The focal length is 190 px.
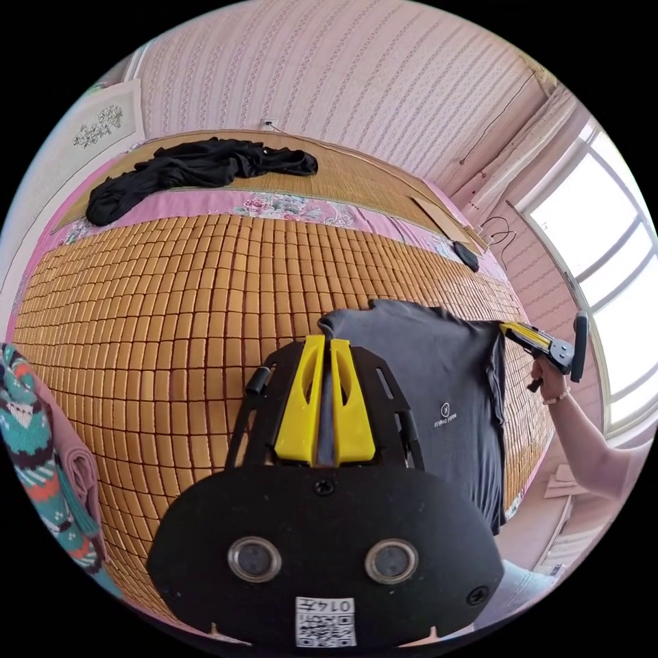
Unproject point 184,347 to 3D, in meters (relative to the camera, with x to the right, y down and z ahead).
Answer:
(-0.216, 0.015, 0.237)

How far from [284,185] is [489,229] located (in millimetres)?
2098

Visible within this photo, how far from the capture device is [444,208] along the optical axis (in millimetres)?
1065

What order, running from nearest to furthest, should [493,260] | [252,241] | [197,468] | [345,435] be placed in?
[345,435]
[197,468]
[252,241]
[493,260]

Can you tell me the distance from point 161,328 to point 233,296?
13.3 centimetres

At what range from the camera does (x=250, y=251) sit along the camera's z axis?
0.353m

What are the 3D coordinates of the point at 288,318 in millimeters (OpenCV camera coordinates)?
(-71, -32, 322)

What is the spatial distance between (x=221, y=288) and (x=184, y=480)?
30.1 cm

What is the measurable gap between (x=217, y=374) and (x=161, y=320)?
13.8cm

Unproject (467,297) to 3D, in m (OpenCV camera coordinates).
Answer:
(0.501, -0.145, 0.596)

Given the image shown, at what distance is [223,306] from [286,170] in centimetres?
63.1

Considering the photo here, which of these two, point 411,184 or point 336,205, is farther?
point 411,184

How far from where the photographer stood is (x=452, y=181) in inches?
53.87

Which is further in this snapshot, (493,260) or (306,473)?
(493,260)

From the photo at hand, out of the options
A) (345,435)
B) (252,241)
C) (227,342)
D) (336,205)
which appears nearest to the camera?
(345,435)

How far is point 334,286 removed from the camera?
0.386 meters

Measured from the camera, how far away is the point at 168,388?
0.684 feet

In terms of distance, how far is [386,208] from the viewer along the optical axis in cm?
66.8

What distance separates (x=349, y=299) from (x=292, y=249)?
167 mm

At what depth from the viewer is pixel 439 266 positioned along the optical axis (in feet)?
1.984

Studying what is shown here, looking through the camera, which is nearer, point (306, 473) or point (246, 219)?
point (306, 473)

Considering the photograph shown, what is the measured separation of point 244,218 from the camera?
1.254ft

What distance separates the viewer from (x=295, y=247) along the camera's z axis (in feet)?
1.307
